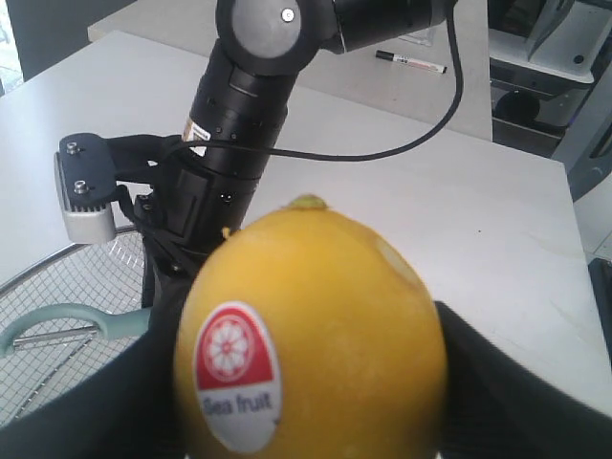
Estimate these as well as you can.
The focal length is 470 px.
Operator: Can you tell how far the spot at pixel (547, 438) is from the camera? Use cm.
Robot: 6.3 cm.
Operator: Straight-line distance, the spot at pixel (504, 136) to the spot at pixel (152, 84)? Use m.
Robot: 1.537 m.
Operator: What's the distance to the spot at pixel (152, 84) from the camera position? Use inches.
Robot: 27.7 in.
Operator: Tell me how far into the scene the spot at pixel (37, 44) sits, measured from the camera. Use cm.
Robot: 112.3 cm.
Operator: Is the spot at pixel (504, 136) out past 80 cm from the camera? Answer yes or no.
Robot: Yes.
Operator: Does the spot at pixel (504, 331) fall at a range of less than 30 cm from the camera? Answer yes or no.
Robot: No.
